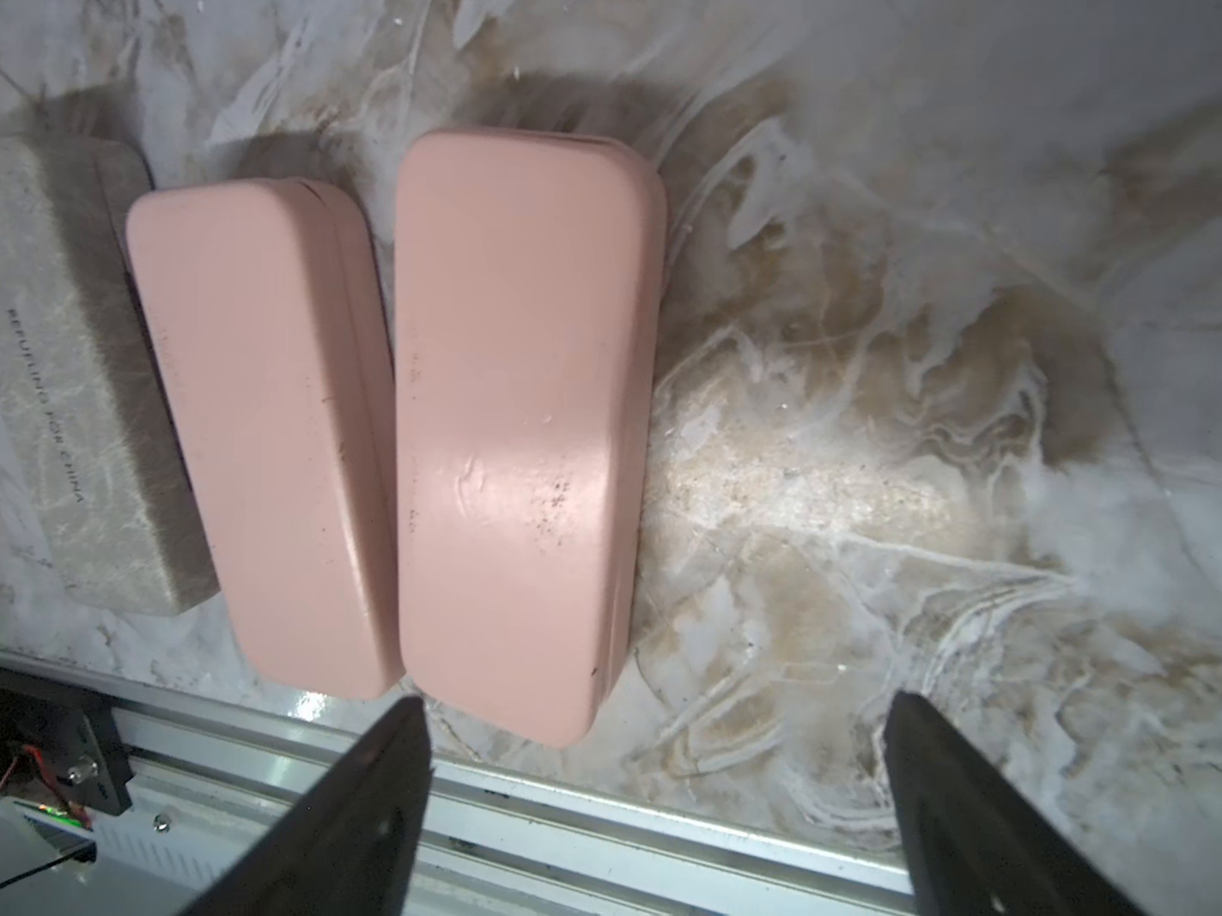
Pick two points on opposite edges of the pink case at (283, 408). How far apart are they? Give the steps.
Actual span ≈ 15.7 cm
Endpoints: (235, 182), (345, 696)
Span in pixels = √((345 − 235)² + (696 − 182)²) = 526 px
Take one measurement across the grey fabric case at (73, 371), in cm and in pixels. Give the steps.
Actual span ≈ 15.7 cm
Endpoints: (25, 137), (122, 610)
Span in pixels = √((122 − 25)² + (610 − 137)²) = 483 px
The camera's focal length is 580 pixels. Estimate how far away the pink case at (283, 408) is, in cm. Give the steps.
Depth = focal length × actual span ÷ span in pixels = 580 × 15.7 ÷ 526 = 17.3 cm
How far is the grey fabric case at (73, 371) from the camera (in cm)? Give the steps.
Depth = focal length × actual span ÷ span in pixels = 580 × 15.7 ÷ 483 = 18.9 cm
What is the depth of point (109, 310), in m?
0.193
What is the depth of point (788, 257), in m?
0.150
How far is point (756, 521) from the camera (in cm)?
17.1
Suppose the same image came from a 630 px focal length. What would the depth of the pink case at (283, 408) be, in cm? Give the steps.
Depth = focal length × actual span ÷ span in pixels = 630 × 15.7 ÷ 526 = 18.8 cm
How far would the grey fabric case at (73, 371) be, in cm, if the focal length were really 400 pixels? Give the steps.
Depth = focal length × actual span ÷ span in pixels = 400 × 15.7 ÷ 483 = 13.0 cm
